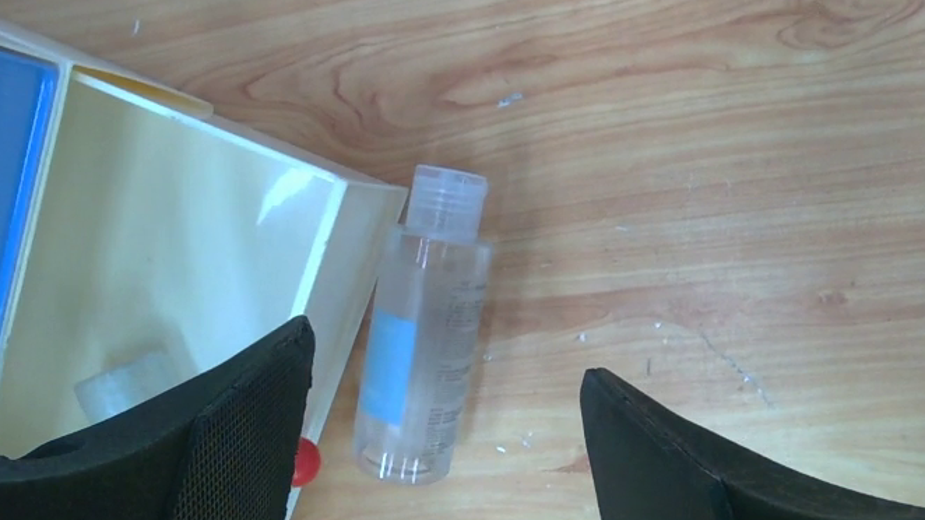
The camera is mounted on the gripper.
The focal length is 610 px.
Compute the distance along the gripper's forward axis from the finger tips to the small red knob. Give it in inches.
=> 0.8 inches
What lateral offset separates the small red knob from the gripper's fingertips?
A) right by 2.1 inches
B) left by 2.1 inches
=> B
